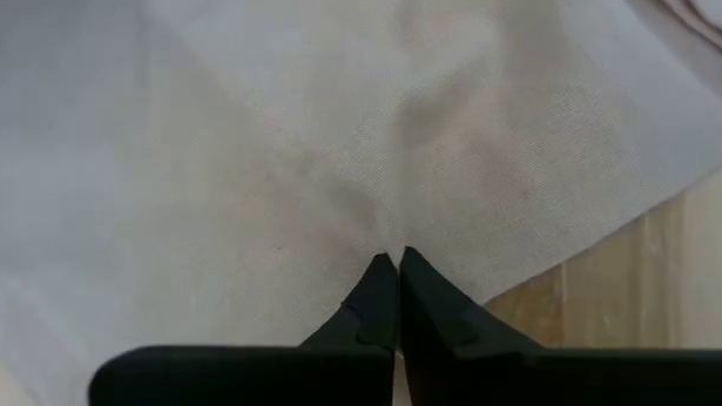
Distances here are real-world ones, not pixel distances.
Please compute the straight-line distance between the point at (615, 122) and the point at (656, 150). Around 1.2 cm
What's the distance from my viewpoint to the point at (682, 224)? Around 9.1 cm
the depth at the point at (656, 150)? Around 9.4 cm
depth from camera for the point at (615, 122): Around 9.7 cm
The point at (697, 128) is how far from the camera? Around 9.3 cm
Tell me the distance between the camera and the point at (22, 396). Around 11.2 cm
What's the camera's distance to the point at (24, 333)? Around 11.3 cm
